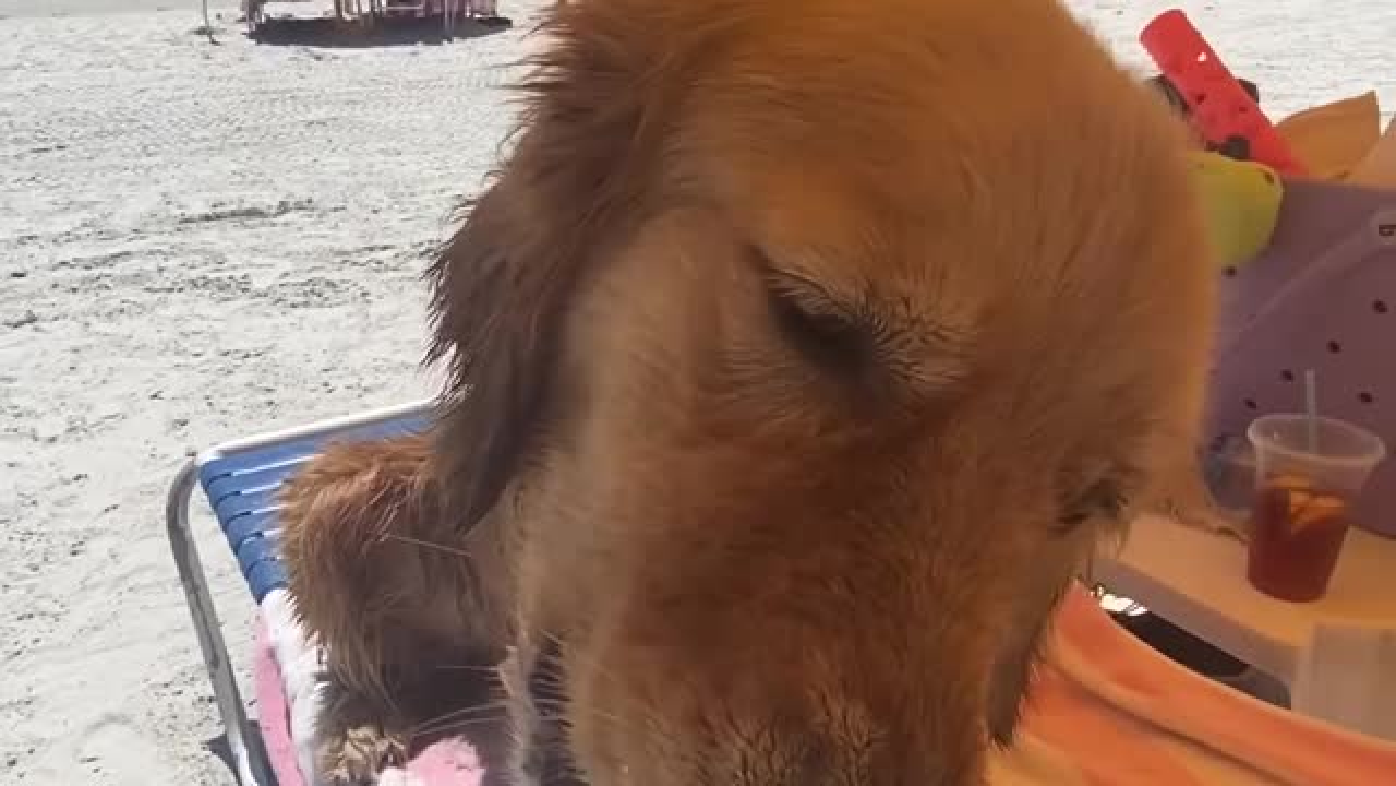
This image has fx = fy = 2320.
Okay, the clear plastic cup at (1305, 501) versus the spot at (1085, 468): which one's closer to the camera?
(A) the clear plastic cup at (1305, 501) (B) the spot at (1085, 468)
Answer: B
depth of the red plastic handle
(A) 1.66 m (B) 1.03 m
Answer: A
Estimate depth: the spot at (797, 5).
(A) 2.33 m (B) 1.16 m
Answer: B
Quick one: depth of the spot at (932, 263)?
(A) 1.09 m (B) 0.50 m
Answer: A
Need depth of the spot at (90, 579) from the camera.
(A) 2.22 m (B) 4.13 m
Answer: A
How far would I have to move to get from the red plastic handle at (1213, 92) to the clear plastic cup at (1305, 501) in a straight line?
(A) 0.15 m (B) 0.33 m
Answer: B
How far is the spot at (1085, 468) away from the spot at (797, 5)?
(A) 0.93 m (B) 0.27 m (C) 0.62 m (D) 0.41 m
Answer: B
